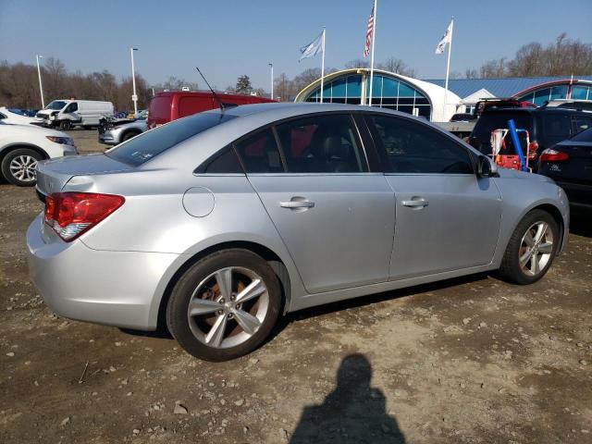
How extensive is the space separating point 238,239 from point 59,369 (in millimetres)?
1356

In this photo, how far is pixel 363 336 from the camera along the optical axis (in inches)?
127

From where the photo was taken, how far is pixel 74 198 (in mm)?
2490

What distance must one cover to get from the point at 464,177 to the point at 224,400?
2.46 m

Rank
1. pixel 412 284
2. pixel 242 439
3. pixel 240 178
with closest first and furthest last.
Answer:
pixel 242 439, pixel 240 178, pixel 412 284

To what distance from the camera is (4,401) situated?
2.46 m

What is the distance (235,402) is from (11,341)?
1700 mm

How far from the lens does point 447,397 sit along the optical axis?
8.46ft

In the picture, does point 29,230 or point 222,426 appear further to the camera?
point 29,230

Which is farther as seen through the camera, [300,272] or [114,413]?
[300,272]

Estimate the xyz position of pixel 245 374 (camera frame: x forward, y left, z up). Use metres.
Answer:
(2.77, 0.30, -0.92)

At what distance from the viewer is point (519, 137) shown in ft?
25.0

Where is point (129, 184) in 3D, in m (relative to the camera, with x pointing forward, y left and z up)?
(2.54, 0.92, 0.21)

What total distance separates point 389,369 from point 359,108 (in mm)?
1830

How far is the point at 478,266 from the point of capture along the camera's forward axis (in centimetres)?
387

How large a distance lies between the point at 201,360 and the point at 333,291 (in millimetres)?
982

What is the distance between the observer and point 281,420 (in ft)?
7.76

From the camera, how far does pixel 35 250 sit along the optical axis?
2693mm

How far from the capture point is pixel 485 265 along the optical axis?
391 cm

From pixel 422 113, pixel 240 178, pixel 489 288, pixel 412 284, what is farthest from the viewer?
pixel 422 113

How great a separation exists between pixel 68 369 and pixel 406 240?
2.38 metres

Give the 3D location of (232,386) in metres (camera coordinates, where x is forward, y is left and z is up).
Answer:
(2.64, 0.36, -0.95)
